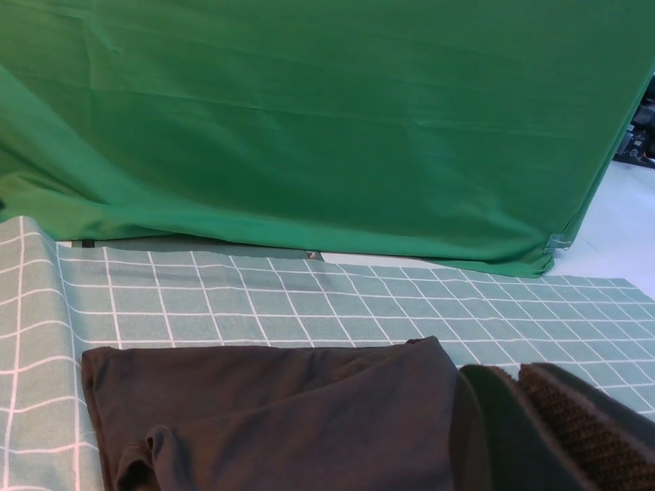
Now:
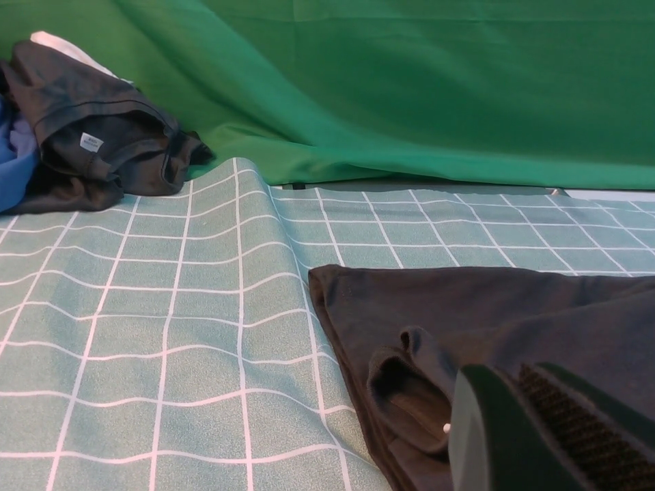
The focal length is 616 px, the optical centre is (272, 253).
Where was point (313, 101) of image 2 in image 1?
[107, 161]
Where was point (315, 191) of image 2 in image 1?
[103, 251]
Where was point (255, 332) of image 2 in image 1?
[24, 418]
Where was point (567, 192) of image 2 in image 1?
[322, 256]
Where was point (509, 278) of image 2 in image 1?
[254, 356]
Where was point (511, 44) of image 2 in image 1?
[284, 131]
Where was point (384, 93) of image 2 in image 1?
[174, 160]
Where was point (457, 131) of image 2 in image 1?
[237, 197]
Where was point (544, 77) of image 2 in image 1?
[310, 160]
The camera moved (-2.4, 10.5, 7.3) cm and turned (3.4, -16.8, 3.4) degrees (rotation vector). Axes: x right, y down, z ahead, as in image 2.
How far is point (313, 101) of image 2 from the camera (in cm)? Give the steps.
In image 1: (107, 161)
Lens distortion: small
Without the rotation = (107, 161) rotated by (-3.4, 16.8, -3.4) degrees = (288, 205)
Parallax in y = 205 - 101 = 104 px
Pixels from centre = 205 - 253 = -48 px
Depth = (focal length × move down - pixels from centre × move ahead) / parallax = (616 × 10.5 - (-48) × 7.3) / 104 = (6468 - (-350.4)) / 104 = 6818.4 / 104 = 65.6 cm
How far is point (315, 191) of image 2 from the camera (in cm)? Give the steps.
In image 1: (103, 251)
Lens distortion: small
Without the rotation = (103, 251) rotated by (-3.4, 16.8, -3.4) degrees = (289, 292)
Parallax in y = 292 - 191 = 101 px
Pixels from centre = 292 - 253 = 39 px
Depth = (focal length × move down - pixels from centre × move ahead) / parallax = (616 × 10.5 - 39 × 7.3) / 101 = (6468 - 284.7) / 101 = 6183.3 / 101 = 61.2 cm
